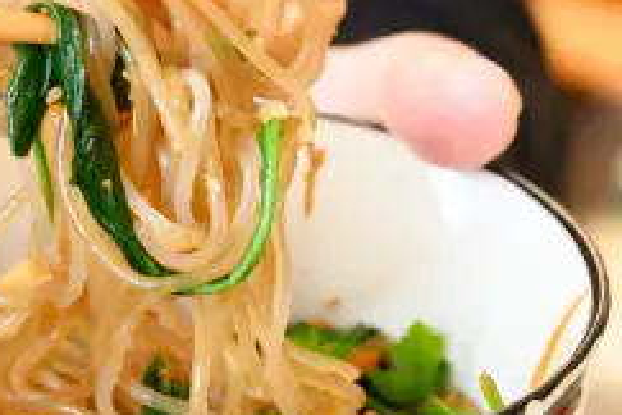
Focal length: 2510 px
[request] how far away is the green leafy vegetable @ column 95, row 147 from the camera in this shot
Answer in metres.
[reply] That's 0.464 metres.
